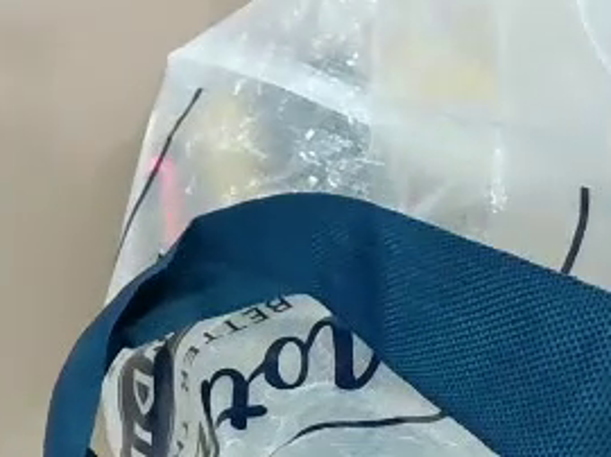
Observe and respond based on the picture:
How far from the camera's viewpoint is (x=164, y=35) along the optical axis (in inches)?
14.46

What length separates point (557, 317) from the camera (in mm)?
129

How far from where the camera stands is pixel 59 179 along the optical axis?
0.360m

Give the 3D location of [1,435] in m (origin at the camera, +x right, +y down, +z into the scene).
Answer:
(-0.145, 0.095, 0.359)

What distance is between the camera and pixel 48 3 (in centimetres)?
35.3

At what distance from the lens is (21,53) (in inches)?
13.84

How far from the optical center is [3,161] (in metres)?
0.353

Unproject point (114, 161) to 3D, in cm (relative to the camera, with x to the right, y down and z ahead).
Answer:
(-8.7, -3.1, 36.5)

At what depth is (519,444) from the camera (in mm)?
133

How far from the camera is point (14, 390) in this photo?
0.359 meters

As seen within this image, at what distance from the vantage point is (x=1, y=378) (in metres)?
0.358
